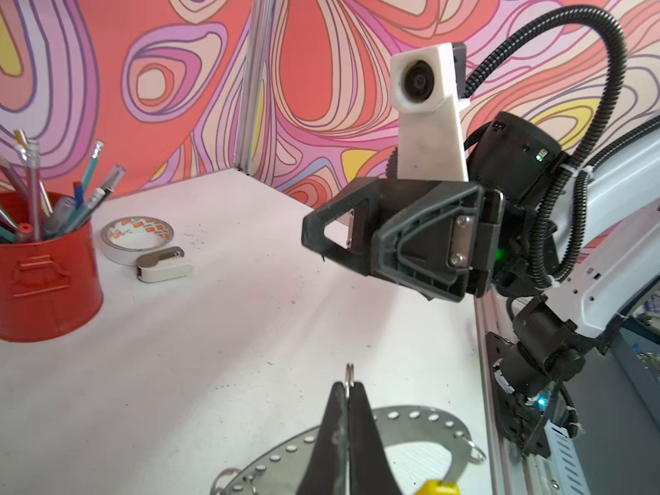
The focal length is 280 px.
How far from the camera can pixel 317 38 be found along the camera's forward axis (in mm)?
656

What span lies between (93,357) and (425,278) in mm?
355

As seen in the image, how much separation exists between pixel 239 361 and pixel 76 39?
1.643 ft

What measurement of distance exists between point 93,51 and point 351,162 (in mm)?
517

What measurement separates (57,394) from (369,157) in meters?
0.66

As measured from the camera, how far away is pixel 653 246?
28.8 cm

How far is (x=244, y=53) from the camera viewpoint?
0.71 meters

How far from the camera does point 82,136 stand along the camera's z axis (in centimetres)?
48.6

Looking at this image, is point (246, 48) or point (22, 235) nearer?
point (22, 235)

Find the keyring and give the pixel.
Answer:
(480,454)

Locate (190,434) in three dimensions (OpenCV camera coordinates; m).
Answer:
(-0.134, 0.169, 0.279)

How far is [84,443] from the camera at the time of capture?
0.835ft

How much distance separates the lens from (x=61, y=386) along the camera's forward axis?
0.28 meters

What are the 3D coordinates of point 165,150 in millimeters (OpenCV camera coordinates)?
(-360, -200, 629)

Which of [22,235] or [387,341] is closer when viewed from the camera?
[22,235]

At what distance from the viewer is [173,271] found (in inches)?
16.29

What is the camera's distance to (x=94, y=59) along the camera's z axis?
45.7 centimetres
